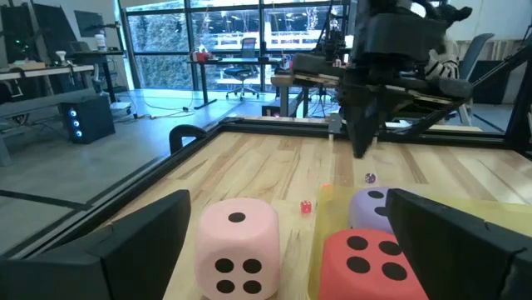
<question>If the red die near (x=366, y=270) stays put, does the tiny purple die near (x=370, y=176) need a nudge closer to the camera or farther from the camera to meet it?</question>
<answer>closer</answer>
<question>Moving the pink die near (x=237, y=262) horizontally to reach the tiny purple die near (x=370, y=176): right or left?</question>
<answer>right</answer>
<question>Is the red die near (x=366, y=270) left or right of the fingertips from this viewpoint?</question>
<answer>right</answer>
<question>Okay, so there's the tiny purple die near (x=370, y=176). Is the pink die near (x=237, y=262) closer to the camera than that, or farther?</question>
<answer>closer</answer>
<question>To head to the tiny purple die near (x=370, y=176), should the pink die near (x=237, y=262) move down or up in the image?</question>
<answer>up</answer>
<question>gripper needs to back off from the red die near (x=366, y=270) — up or down in the frame?</question>
<answer>up</answer>
